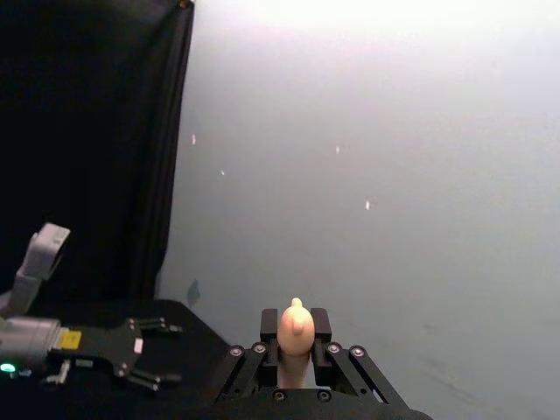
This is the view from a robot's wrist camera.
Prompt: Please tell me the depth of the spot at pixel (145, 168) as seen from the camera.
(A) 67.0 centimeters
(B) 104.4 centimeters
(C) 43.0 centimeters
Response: (B) 104.4 centimeters

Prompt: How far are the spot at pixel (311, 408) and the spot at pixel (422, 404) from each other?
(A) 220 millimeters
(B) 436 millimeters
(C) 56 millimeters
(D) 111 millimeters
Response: (B) 436 millimeters

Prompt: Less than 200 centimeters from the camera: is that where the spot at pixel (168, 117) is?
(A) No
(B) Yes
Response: (B) Yes

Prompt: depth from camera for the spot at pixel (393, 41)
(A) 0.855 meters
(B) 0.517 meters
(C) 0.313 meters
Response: (B) 0.517 meters

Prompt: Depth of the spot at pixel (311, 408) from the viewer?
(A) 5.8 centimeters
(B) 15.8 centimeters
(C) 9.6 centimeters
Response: (C) 9.6 centimeters

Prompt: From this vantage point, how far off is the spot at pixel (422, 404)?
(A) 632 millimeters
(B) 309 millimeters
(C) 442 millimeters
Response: (C) 442 millimeters

